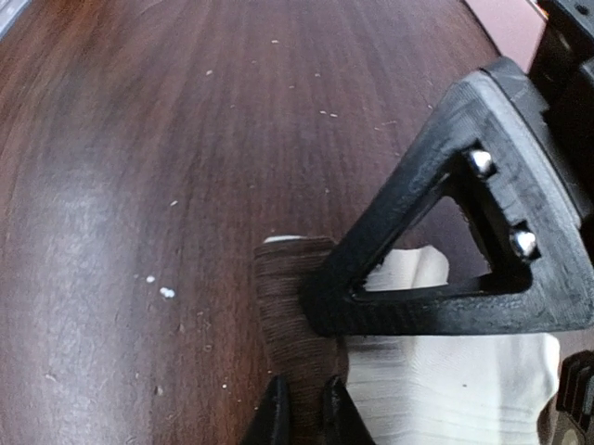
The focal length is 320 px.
Camera distance of the spot at (244, 399)?
1: 5.1 cm
2: 9.0 cm
3: 15.8 cm
4: 2.9 cm
2
Camera-to-spot at (336, 173) range?
1: 8.6 cm
2: 13.6 cm
3: 5.4 cm
2
camera to the spot at (56, 33) distance pls
1: 17.8 cm
2: 11.3 cm
3: 28.0 cm
2
What's the distance to the spot at (199, 203) from the camera position?
1: 11.0 cm
2: 6.1 cm
3: 35.2 cm
4: 19.7 cm
1
Tell me the distance from the camera to the spot at (265, 430).
1: 0.7 cm
2: 3.0 cm
3: 6.2 cm
4: 1.4 cm
3
Distance of the spot at (336, 173) relative to the spot at (199, 203)?
1: 56.6 cm
2: 6.0 cm
3: 26.8 cm
4: 12.7 cm
2
How far is the spot at (155, 184) from where the picture was taken?
1: 21.8 cm
2: 10.6 cm
2
